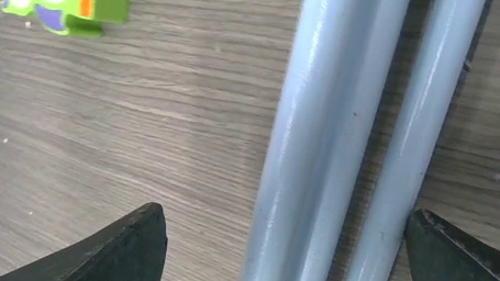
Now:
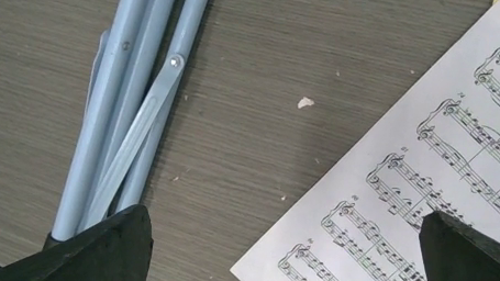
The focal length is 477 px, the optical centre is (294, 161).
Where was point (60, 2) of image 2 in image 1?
hidden
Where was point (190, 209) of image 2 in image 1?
out of view
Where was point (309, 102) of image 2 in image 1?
out of view
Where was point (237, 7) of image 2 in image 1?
hidden
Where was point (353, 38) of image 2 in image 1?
out of view
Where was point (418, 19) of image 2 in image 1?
out of view
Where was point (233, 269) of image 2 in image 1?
out of view
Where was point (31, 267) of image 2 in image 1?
on the gripper
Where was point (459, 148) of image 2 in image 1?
out of view
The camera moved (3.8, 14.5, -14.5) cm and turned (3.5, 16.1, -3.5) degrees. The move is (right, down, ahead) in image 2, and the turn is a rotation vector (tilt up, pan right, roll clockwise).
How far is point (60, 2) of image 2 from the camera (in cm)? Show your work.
Match in image 1: hidden, so can't triangulate
Estimated depth: about 34.0 cm
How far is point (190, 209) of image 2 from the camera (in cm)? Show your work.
Match in image 1: out of view, so can't triangulate
Estimated depth: about 32.7 cm
